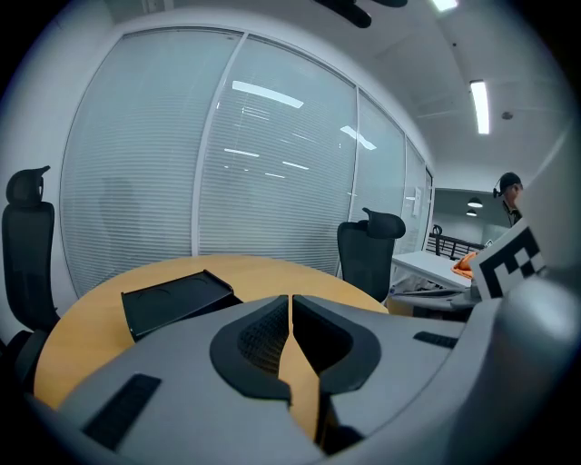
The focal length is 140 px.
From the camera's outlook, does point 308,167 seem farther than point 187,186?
Yes

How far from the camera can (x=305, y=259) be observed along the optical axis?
0.957 meters

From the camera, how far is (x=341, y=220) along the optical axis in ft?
3.406

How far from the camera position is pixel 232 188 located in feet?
2.219

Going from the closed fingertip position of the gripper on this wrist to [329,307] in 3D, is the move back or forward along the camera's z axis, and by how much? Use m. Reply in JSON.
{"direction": "back", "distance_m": 0.028}

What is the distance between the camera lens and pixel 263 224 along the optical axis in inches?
30.94

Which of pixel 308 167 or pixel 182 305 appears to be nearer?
pixel 182 305

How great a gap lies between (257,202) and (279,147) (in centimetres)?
34.9

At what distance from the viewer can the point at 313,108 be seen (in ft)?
2.486

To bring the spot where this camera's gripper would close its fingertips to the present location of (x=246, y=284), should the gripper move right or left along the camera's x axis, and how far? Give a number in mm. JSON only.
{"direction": "left", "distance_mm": 165}

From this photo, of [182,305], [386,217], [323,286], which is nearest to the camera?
[182,305]

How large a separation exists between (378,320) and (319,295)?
43.2 cm

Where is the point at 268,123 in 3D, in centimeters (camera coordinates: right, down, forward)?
(-12.6, -62.6, 67.1)

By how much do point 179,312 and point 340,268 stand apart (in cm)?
116.0

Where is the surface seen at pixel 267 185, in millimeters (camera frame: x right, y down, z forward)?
(-128, -261, 750)

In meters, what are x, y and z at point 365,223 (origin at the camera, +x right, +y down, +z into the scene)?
(0.434, -0.045, 0.730)

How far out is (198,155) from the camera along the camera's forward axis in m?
0.561

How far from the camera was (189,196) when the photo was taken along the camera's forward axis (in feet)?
1.935

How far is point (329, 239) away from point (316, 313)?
3.245ft

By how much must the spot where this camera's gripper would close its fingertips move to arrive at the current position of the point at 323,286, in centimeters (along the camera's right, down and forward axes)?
(12.7, 16.6, 40.9)

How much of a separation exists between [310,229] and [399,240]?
5.219 ft

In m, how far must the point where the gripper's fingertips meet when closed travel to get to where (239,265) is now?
0.561

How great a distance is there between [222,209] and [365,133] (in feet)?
4.368

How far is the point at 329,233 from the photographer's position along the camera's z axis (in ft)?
3.303

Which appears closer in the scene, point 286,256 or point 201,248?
point 201,248

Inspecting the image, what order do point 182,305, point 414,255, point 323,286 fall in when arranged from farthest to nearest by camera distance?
1. point 414,255
2. point 323,286
3. point 182,305

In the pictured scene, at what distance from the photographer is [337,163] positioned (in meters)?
0.920
